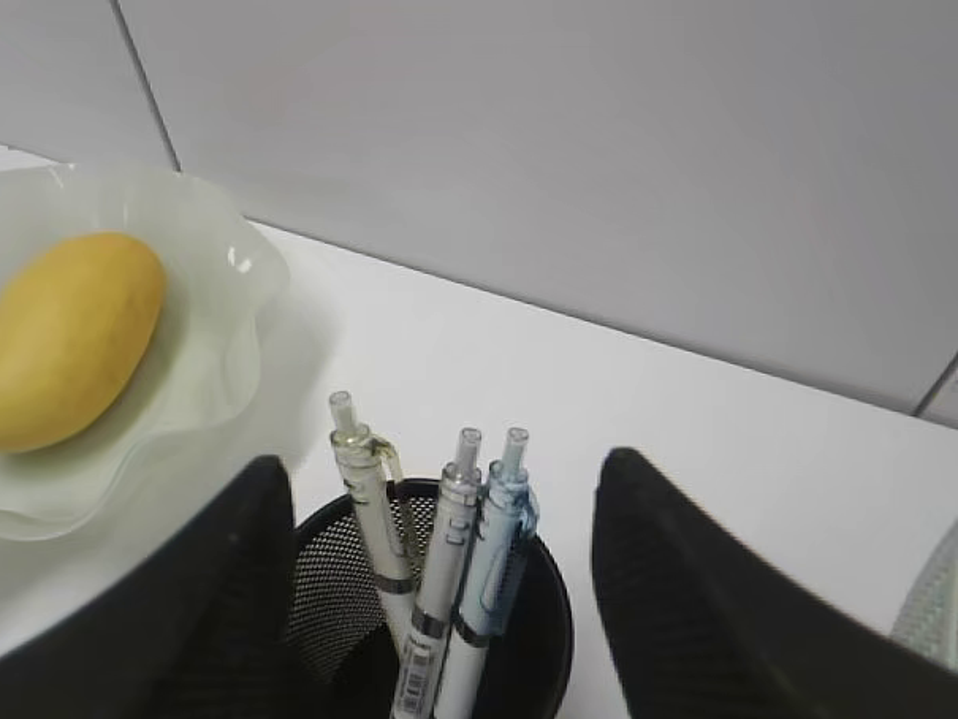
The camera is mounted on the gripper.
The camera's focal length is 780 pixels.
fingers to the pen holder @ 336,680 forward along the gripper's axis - 9.5 centimetres
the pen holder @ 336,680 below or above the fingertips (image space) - below
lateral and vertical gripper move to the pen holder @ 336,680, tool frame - 3.6 centimetres to the left, then 13.7 centimetres down
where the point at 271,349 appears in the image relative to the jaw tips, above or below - above
